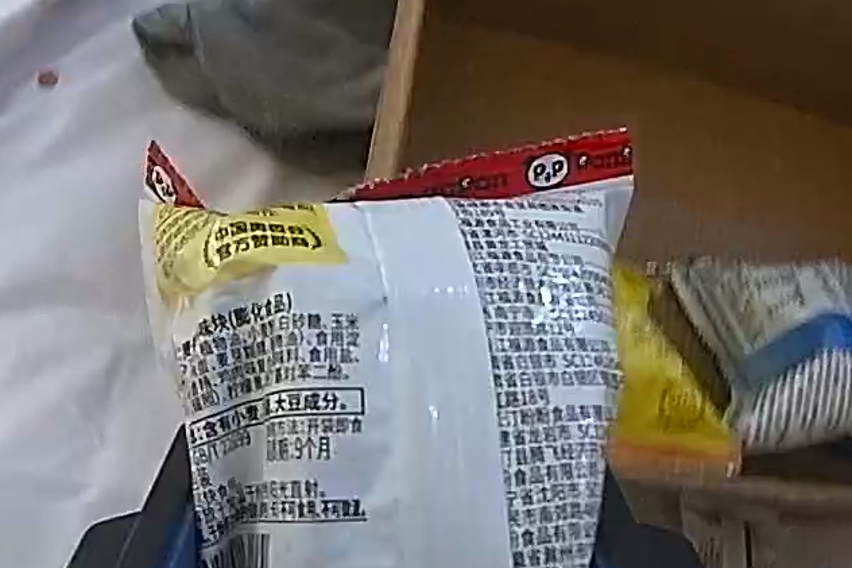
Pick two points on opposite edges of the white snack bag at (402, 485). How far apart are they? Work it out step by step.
Physical span ≈ 4.9 cm
Endpoints: (193, 485), (601, 485)
Apparent span = 601 − 193 = 408 px
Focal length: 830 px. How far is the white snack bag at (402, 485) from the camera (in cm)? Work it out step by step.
Depth = focal length × physical span / apparent span = 830 × 4.9 / 408 = 10.0 cm
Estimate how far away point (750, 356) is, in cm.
30.0
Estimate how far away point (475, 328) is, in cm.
10.0
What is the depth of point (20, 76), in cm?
35.7
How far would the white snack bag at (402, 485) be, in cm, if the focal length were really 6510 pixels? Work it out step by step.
Depth = focal length × physical span / apparent span = 6510 × 4.9 / 408 = 78.2 cm
